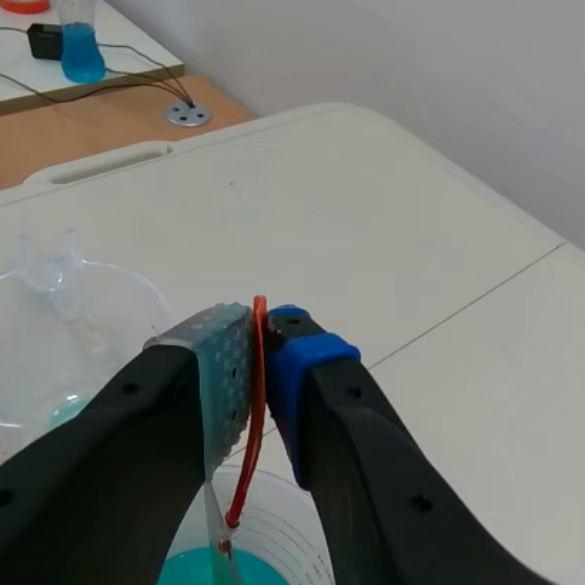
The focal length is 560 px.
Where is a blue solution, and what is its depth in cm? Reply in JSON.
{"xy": [83, 62], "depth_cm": 90.9}
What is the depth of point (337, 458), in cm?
8.3
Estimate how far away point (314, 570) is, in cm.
21.4
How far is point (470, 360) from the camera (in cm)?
37.0
